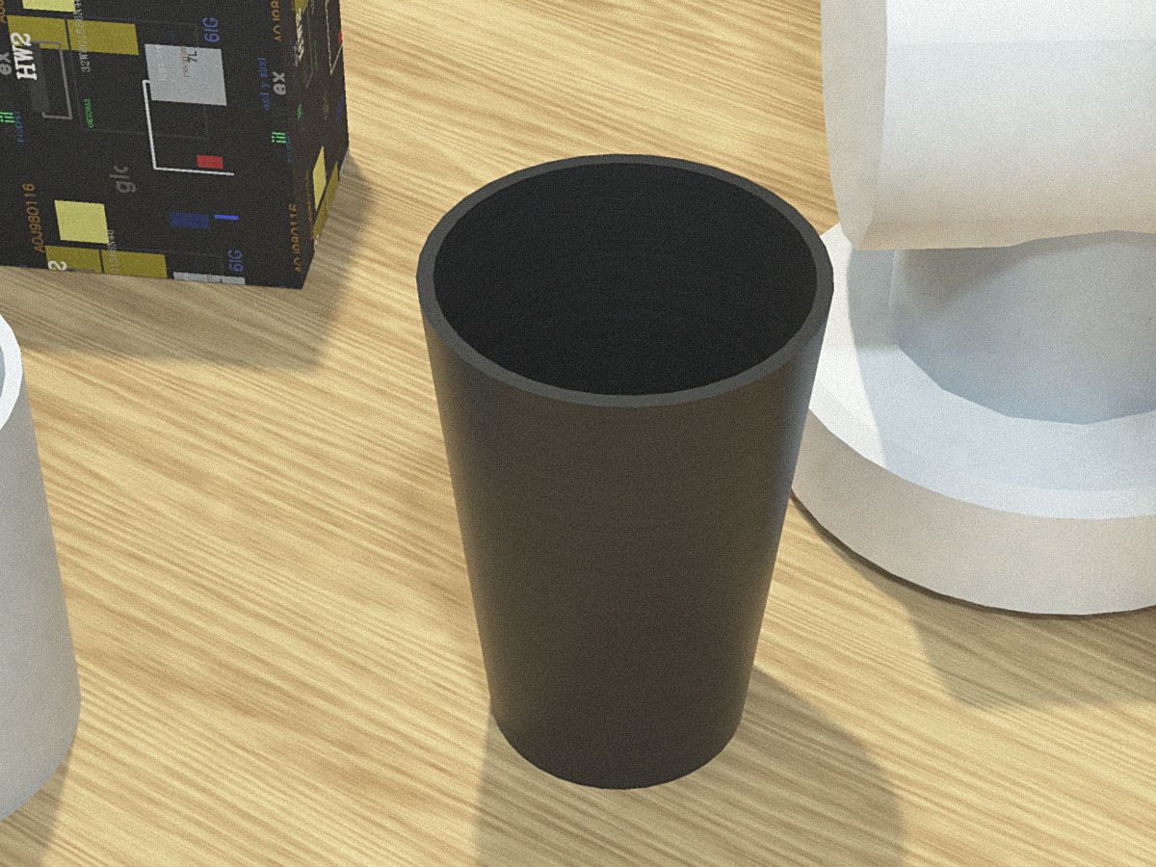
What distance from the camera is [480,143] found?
674 mm

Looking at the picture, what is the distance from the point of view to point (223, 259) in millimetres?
622

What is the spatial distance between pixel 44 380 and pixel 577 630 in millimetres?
186

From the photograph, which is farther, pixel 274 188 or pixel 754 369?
pixel 274 188

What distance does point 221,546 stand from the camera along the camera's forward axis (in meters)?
0.557

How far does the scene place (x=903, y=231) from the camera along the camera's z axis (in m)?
0.497

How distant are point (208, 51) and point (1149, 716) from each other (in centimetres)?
25.4

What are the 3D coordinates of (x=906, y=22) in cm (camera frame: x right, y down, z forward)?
(5.9, -7.4, 46.4)

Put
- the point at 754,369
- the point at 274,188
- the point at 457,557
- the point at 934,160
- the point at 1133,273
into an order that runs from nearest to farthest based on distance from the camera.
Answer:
the point at 754,369
the point at 934,160
the point at 1133,273
the point at 457,557
the point at 274,188

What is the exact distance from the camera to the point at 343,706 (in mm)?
521

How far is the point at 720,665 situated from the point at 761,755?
0.033 meters

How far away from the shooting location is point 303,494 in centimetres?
56.9

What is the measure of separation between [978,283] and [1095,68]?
0.065 m

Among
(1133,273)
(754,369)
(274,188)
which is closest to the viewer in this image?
(754,369)

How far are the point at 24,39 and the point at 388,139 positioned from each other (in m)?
0.117

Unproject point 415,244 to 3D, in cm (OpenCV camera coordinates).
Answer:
(-4.0, -4.7, 64.0)

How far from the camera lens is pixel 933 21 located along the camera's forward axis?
1.524ft

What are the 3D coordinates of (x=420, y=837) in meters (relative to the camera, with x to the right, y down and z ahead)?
(-0.030, 0.078, 0.495)

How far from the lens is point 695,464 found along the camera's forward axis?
0.439 meters

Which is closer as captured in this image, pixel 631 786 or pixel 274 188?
pixel 631 786

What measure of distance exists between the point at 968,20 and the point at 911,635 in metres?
0.137

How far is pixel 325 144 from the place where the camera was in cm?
63.7
